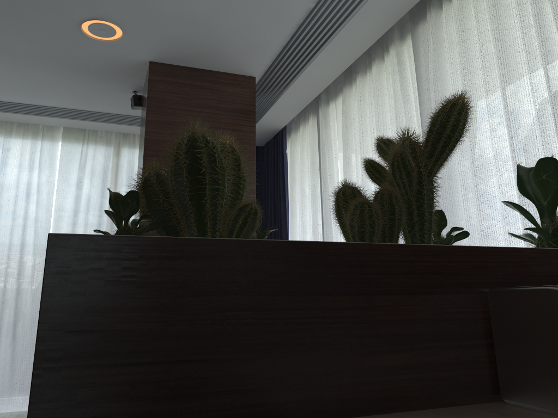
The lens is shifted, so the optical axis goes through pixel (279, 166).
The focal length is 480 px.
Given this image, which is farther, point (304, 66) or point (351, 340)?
point (304, 66)

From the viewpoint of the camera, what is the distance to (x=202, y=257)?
0.55m

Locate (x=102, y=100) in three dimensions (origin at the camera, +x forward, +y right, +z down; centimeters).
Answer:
(409, -150, -55)

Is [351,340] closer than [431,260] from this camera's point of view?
Yes

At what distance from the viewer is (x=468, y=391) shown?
623 mm

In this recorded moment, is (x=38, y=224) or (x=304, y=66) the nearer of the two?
(x=304, y=66)

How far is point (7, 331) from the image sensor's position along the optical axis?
4152 millimetres

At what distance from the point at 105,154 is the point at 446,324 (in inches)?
180

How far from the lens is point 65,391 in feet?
1.54

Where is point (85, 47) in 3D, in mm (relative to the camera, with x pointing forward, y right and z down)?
(3234, -1302, -797)

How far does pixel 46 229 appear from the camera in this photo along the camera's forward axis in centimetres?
443

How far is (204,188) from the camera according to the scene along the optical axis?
1.96 ft

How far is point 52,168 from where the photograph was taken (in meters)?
4.58

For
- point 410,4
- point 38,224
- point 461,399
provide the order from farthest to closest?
point 38,224
point 410,4
point 461,399

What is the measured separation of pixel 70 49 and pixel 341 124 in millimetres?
2048

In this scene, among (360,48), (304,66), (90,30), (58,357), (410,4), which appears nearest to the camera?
(58,357)

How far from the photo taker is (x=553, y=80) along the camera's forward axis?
1.95 metres

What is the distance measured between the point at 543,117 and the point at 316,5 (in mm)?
1394

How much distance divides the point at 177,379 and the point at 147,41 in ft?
9.70

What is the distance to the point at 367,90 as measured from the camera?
353 cm

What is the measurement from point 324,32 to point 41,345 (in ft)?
9.37

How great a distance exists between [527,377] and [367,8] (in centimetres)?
256

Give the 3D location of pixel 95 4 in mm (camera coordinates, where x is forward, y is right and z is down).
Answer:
(2766, -1057, -932)
